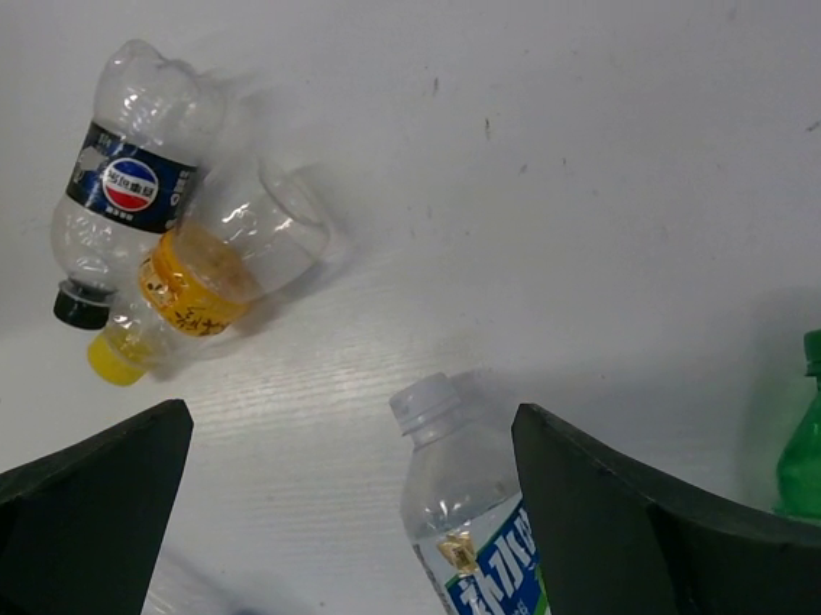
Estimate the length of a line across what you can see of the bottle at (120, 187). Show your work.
Actual span ≈ 15.4 cm
Edge pixels: (62, 320), (178, 60)
Apparent span = √((178 - 62)² + (320 - 60)²) = 285 px
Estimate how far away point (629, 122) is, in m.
0.276
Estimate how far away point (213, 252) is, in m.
0.279
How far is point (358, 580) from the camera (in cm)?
30.2
